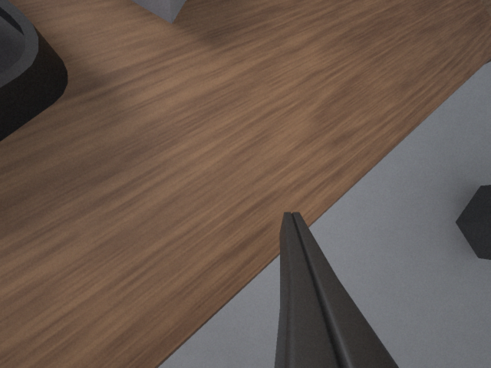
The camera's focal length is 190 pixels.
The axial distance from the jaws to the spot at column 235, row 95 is 6.1 cm.
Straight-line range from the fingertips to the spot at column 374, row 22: 18.8 cm.
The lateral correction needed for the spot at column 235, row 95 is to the left.
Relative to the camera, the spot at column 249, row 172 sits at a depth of 10.8 cm.
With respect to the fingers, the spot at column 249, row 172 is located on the left.
